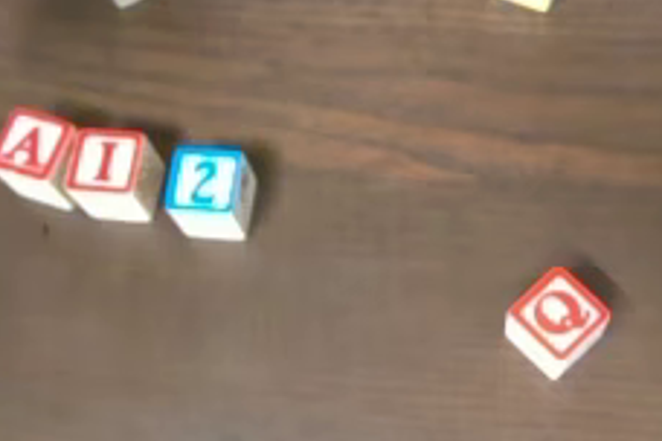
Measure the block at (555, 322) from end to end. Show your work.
Actual size ≈ 3.6 cm
Edges: (525, 352), (589, 289)
Size in pixels = sqrt((589 - 525)^2 + (352 - 289)^2) = 90 px
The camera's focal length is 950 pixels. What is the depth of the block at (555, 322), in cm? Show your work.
Depth = focal length * actual size / size in pixels = 950 * 3.6 / 90 = 38.0 cm
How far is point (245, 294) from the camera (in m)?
0.415
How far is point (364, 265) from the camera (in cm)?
41.6
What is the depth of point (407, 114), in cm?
43.6
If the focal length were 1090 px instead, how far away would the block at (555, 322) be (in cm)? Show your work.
Depth = focal length * actual size / size in pixels = 1090 * 3.6 / 90 = 43.6 cm
